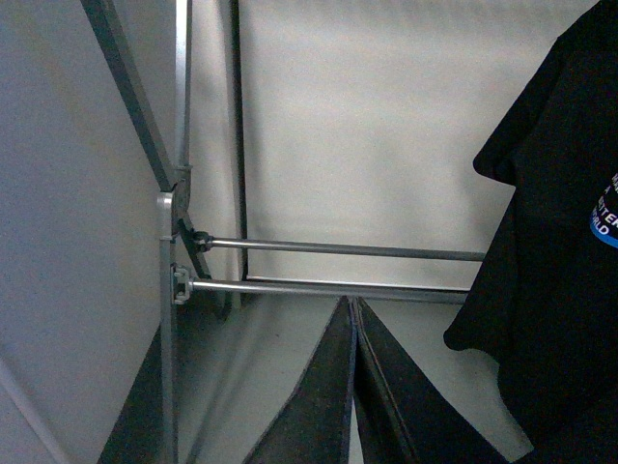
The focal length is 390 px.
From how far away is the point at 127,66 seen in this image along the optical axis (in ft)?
1.82

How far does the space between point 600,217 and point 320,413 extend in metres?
0.66

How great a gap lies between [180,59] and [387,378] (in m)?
0.89

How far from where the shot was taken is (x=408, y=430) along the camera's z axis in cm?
6.1

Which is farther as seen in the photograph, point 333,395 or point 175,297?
point 175,297

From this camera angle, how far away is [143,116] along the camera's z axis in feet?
2.06

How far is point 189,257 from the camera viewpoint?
1078 millimetres

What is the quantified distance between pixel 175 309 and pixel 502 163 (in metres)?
0.77

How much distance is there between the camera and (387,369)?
0.07m

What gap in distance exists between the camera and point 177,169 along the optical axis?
2.856ft

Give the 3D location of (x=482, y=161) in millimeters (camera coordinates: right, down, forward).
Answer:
(360, -157, 796)

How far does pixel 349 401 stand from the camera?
0.223 ft

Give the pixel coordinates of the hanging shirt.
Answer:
[560, 291]

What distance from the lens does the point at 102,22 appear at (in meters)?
0.49

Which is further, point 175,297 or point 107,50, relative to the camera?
point 175,297

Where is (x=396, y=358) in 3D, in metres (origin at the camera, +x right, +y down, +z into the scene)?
(0.018, 0.024, 0.077)

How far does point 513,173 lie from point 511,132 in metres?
0.08

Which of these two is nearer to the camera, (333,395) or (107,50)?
(333,395)
